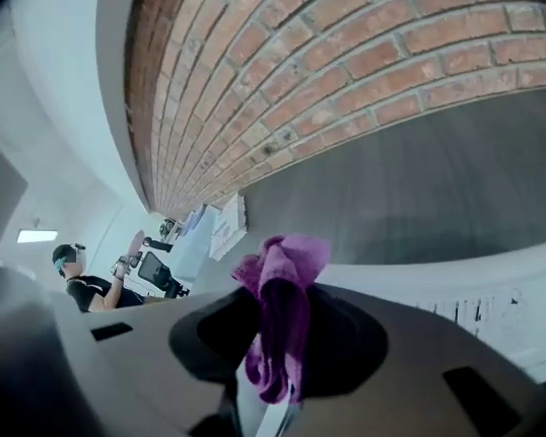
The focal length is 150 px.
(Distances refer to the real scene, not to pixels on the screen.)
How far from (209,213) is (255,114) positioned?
950 millimetres

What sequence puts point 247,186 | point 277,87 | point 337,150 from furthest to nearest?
point 247,186, point 337,150, point 277,87

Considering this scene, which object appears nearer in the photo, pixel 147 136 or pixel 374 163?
pixel 374 163

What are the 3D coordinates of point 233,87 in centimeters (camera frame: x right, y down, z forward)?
(-10.4, -33.6, 30.9)

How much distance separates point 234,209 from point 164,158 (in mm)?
653

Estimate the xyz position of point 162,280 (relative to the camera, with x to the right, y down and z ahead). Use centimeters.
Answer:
(-168.9, 97.4, 199.9)

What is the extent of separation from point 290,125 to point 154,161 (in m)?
1.020

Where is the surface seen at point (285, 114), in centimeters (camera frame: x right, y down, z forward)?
(3.1, -26.7, 33.8)

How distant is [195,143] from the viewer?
56.9 cm

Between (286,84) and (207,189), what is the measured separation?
81.9cm

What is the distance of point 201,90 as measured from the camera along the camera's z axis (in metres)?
0.336

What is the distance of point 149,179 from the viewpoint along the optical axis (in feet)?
4.264

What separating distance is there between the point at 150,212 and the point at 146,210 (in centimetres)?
54.1

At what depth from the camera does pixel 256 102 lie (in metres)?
0.334

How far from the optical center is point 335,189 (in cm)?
29.9

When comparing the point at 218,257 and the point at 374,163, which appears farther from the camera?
the point at 218,257

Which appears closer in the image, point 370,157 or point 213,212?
point 370,157

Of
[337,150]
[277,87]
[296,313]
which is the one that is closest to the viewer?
[296,313]

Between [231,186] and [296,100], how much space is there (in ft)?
1.871

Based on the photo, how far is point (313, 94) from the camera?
0.888 ft

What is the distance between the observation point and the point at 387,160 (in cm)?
23.1

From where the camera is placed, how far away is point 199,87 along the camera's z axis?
0.327 meters

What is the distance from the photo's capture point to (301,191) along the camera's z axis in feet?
1.249
